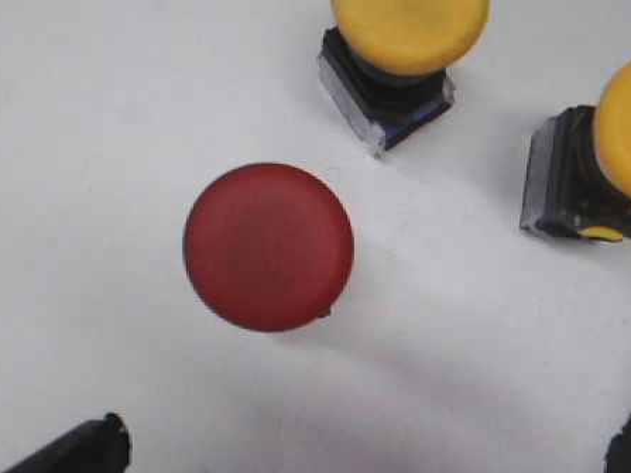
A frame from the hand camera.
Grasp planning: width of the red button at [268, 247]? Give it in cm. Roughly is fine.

Around 4cm, I'd say.

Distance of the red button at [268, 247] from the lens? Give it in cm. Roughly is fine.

That's 15cm.

